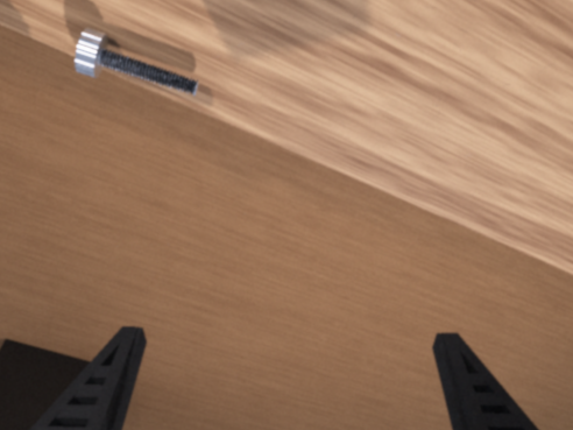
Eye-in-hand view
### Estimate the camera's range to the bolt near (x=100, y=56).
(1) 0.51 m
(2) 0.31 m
(2) 0.31 m

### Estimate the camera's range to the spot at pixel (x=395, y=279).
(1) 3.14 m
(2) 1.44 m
(2) 1.44 m

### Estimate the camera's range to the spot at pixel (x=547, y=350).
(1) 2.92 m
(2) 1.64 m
(2) 1.64 m

